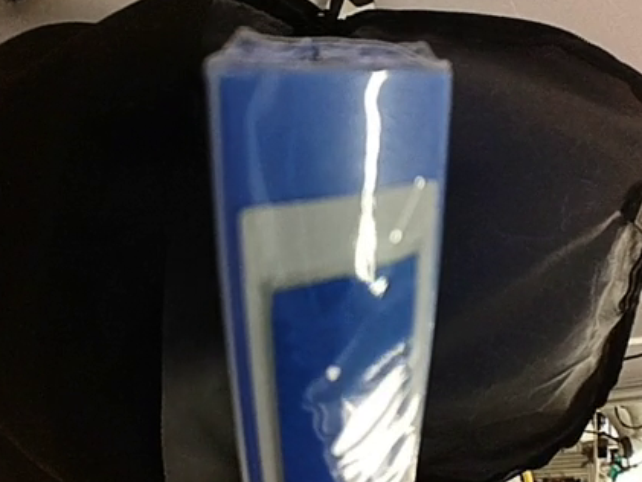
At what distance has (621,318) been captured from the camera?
239mm

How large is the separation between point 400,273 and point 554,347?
0.22 m

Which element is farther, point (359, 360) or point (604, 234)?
point (604, 234)

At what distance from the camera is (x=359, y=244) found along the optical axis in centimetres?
5.1

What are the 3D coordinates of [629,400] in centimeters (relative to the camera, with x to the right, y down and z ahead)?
(53.4, 27.7, 76.5)

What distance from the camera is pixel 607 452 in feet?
8.81

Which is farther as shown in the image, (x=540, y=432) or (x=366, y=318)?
(x=540, y=432)

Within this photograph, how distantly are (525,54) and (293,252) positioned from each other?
0.23 meters

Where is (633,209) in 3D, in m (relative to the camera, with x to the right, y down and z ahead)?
(0.143, -0.015, 0.208)

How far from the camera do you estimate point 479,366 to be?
24.6 cm

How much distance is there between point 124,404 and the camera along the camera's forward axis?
0.411ft

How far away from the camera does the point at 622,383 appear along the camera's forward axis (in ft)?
2.55

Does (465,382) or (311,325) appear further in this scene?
(465,382)

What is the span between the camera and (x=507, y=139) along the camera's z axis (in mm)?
223

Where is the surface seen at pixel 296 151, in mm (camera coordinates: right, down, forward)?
(-2, -8, 47)

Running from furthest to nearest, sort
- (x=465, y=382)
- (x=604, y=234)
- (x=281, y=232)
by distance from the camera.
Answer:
(x=465, y=382) → (x=604, y=234) → (x=281, y=232)

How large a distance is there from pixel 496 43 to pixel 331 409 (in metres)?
0.23

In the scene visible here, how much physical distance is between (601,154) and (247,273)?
0.720 feet

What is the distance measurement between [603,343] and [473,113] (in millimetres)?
138

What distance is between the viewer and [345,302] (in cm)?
5.2

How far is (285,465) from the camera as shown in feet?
0.18

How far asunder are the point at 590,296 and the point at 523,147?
0.08m

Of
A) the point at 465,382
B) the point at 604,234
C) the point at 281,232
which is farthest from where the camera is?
the point at 465,382
